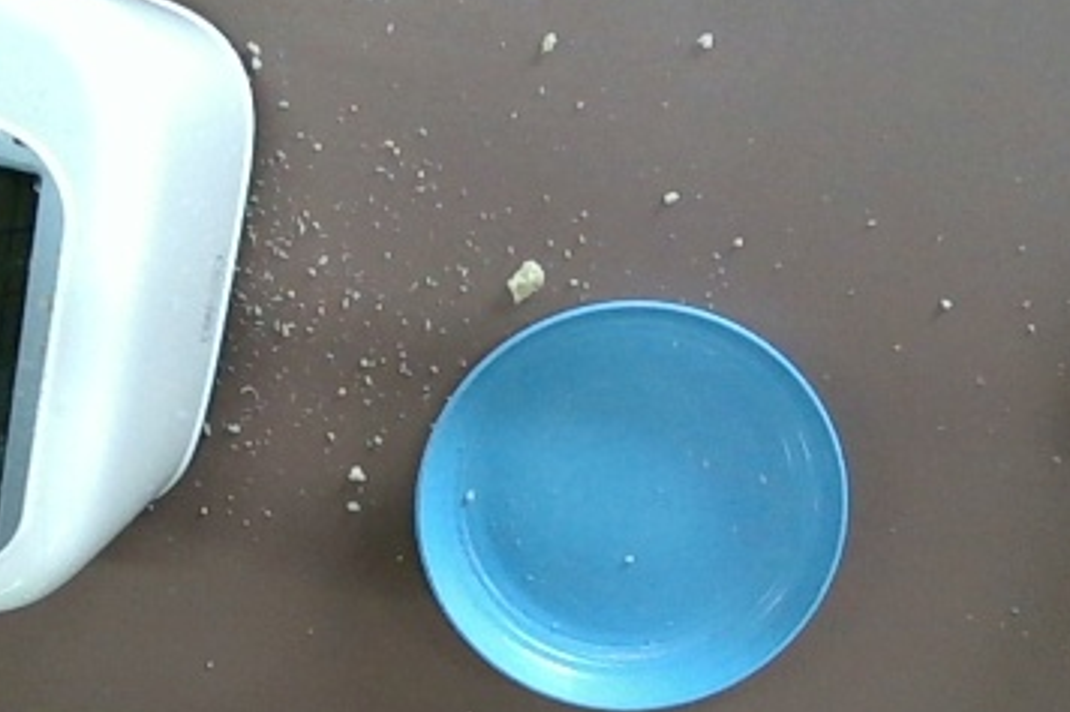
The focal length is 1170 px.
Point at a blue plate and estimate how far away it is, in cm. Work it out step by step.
Location: (632, 497)
Edges: (483, 654), (782, 354)
Span in the image = √((782 − 483)² + (654 − 354)²) = 424 px
Physical span ≈ 19.7 cm
Depth = focal length × physical span ÷ span in the image = 1170 × 19.7 ÷ 424 = 54.4 cm
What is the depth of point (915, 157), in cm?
51.8
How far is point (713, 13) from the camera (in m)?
0.50
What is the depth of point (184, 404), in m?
0.49
